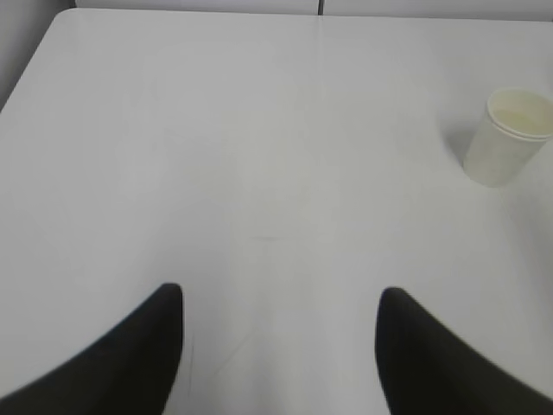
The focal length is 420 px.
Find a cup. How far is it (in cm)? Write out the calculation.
Position in the image: (505, 156)
Edges: (492, 187), (530, 91)
Apparent span = √((530 − 492)² + (187 − 91)²) = 103 px
Real span ≈ 10.3 cm
Distance = focal length × real span ÷ apparent span = 420 × 10.3 ÷ 103 = 42.0 cm
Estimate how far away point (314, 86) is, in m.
0.557
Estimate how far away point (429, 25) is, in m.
0.670
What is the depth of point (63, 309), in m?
0.348
